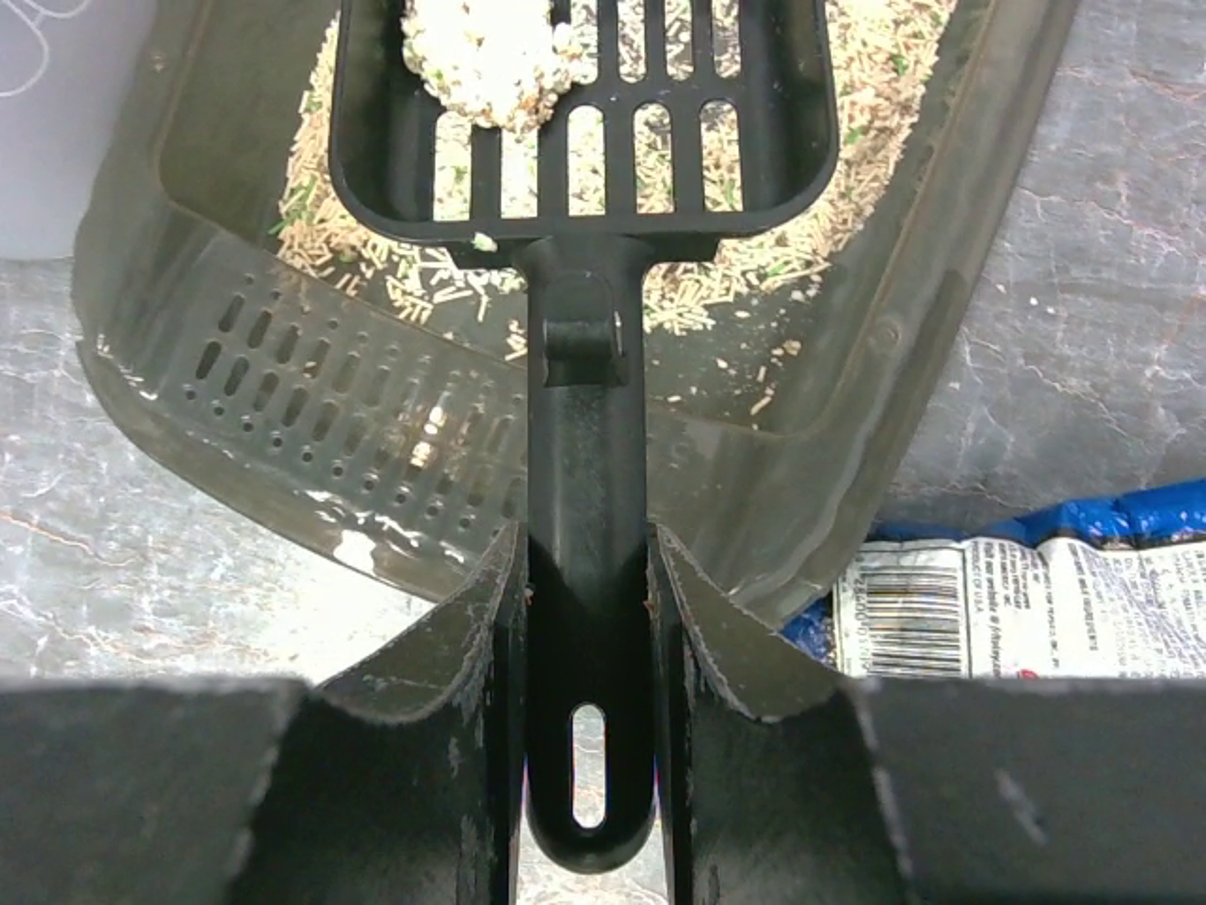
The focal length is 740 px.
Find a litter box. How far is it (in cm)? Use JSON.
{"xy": [358, 428], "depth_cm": 21.5}
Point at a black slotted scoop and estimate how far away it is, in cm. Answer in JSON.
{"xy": [585, 264], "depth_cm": 13.9}
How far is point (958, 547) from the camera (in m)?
0.230
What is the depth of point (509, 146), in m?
0.163
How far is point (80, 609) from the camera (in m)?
0.286
